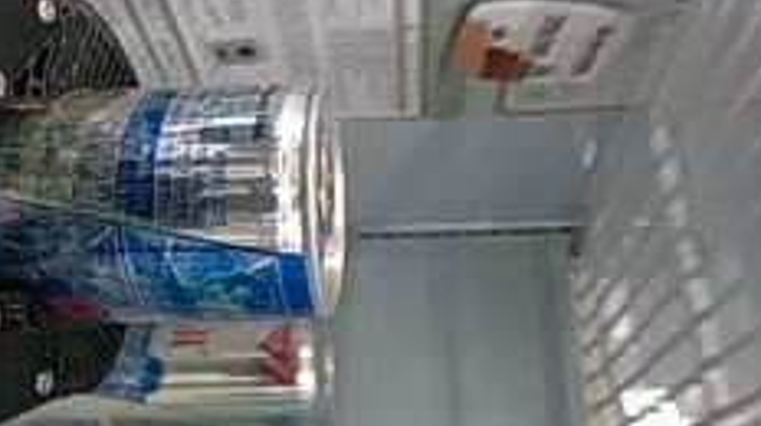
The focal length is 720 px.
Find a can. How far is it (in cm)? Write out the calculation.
Pixel: (152, 201)
Edge pixels: (51, 106), (55, 296)
Apparent size = sqrt((55 - 51)^2 + (296 - 106)^2) = 190 px
Physical size ≈ 4.1 cm
Depth = focal length * physical size / apparent size = 720 * 4.1 / 190 = 15.5 cm
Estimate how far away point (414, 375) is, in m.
0.457
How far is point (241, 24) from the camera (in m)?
0.289
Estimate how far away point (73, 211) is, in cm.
14.9
